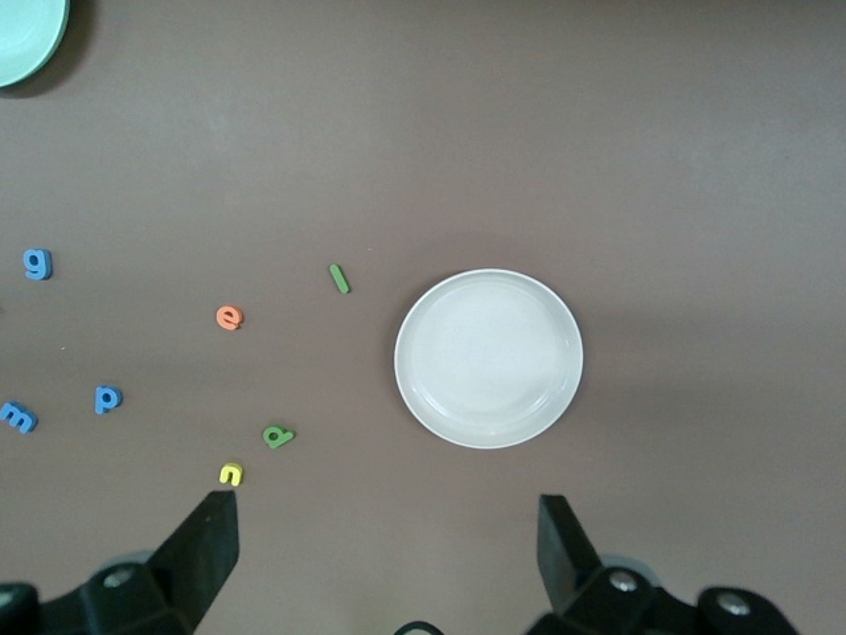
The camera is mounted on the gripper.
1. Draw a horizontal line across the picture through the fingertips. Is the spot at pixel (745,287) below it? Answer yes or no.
No.
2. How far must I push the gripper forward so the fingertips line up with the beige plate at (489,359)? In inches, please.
15.6
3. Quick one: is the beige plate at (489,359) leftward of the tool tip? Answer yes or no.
No.
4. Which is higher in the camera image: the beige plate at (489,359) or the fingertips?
The beige plate at (489,359).
